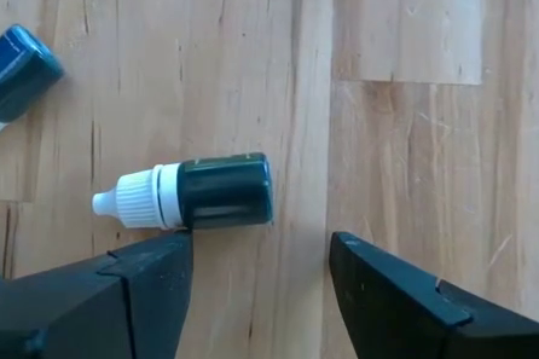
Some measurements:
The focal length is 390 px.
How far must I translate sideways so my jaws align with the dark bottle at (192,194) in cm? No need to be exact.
Left by 2 cm
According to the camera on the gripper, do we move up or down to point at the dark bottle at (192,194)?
Up
